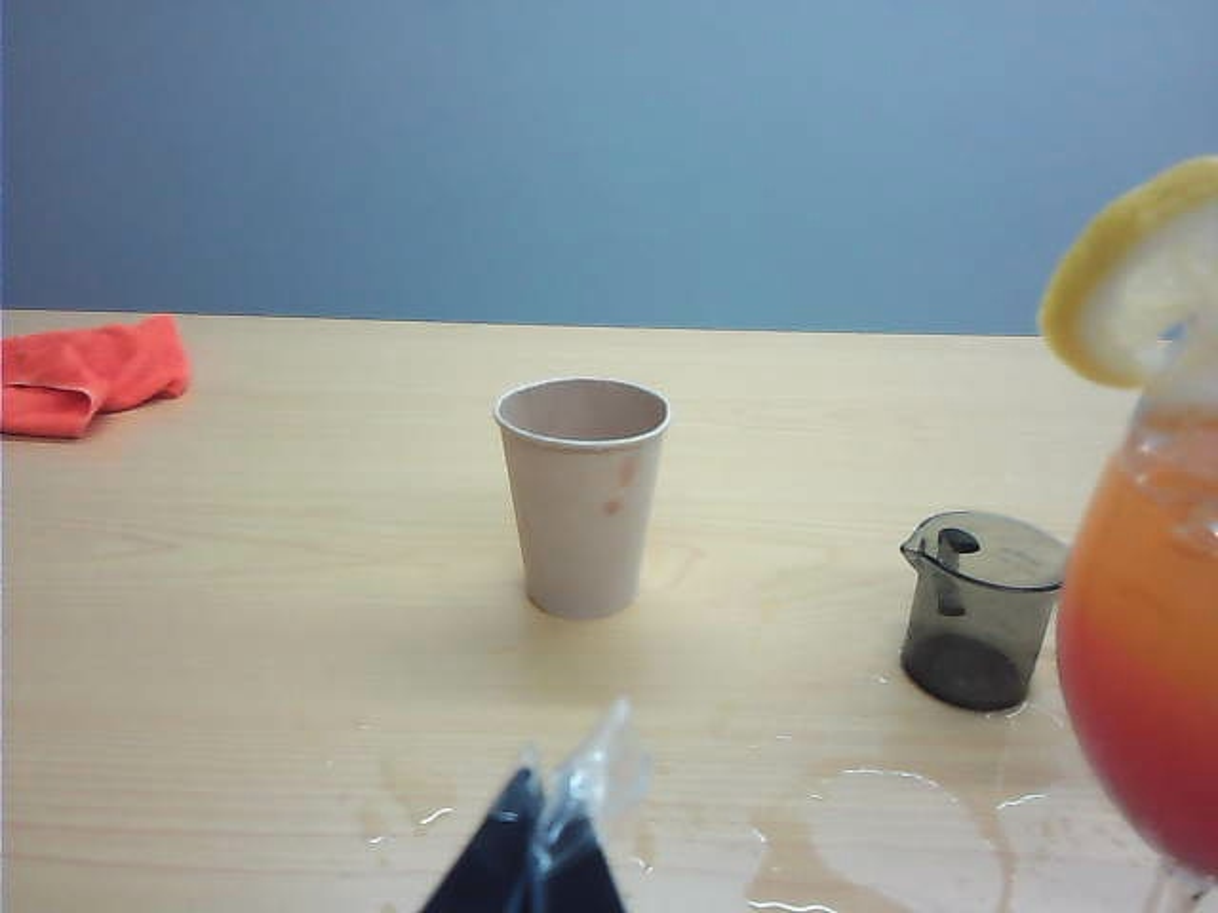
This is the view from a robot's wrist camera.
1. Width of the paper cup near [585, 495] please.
around 0.060 m
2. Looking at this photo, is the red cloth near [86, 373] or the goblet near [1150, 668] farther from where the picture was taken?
the red cloth
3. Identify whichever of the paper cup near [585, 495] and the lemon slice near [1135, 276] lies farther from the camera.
the paper cup
